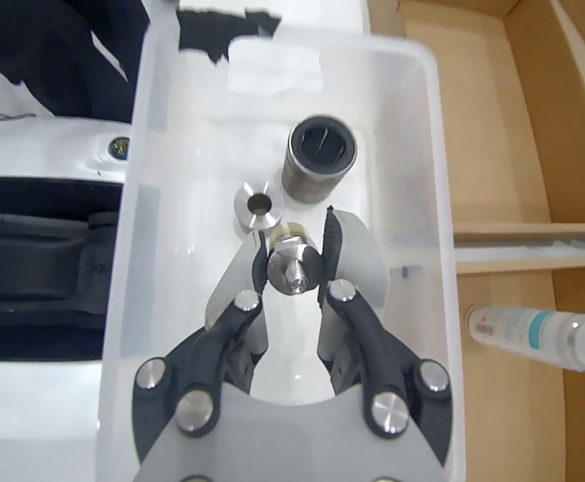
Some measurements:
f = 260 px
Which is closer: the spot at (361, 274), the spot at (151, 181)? The spot at (361, 274)
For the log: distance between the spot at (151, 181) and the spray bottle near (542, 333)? About 11.5 inches
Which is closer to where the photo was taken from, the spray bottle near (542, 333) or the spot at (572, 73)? The spray bottle near (542, 333)
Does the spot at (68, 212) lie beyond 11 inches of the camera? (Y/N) Y
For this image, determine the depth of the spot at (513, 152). About 10.9 inches
